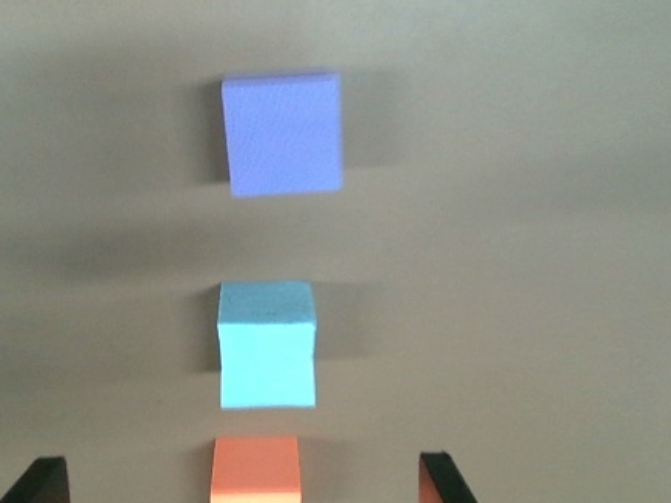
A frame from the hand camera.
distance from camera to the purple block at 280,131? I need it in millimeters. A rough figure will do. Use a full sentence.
The distance between the lens and the purple block at 280,131 is 303 millimeters.
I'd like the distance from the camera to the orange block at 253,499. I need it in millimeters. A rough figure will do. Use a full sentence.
In camera coordinates, the orange block at 253,499 has a depth of 395 millimeters.
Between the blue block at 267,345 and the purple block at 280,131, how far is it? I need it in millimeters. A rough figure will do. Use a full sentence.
Measured point to point, the purple block at 280,131 and the blue block at 267,345 are 124 millimeters apart.
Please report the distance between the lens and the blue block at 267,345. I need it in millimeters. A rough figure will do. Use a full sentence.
The blue block at 267,345 lies at roughly 346 millimeters from the camera.
